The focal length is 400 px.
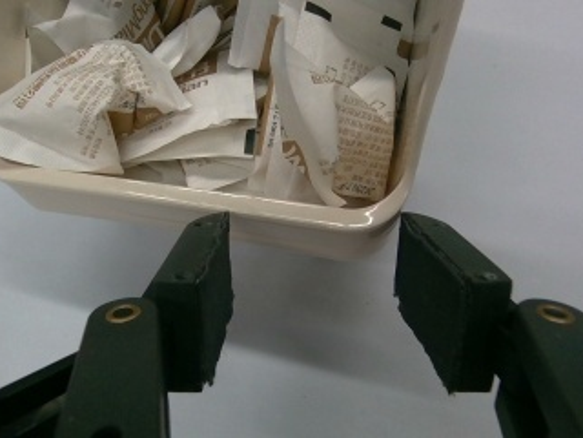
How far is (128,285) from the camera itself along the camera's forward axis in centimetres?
16.4

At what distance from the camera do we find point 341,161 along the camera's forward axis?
10.5 cm

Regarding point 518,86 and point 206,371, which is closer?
point 206,371

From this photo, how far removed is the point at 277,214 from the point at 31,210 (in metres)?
0.157

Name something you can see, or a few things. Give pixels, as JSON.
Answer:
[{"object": "paper packets", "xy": [197, 101]}]

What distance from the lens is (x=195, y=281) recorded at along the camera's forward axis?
0.228 ft

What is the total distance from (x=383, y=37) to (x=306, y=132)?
6.6 cm

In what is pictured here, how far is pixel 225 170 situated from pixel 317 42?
0.050m

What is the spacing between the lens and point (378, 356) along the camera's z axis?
5.48 inches

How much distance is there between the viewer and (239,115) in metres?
0.126

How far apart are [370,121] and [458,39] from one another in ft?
0.549

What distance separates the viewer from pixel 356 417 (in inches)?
5.09

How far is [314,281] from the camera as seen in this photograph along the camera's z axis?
157mm

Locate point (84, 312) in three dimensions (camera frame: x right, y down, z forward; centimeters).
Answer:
(-8.4, 3.8, 15.9)

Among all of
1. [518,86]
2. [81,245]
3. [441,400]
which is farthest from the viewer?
[518,86]

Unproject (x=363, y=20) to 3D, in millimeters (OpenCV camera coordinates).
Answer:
(25, -69, 138)

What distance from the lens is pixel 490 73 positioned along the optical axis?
8.35 inches

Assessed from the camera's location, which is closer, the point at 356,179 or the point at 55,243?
the point at 356,179
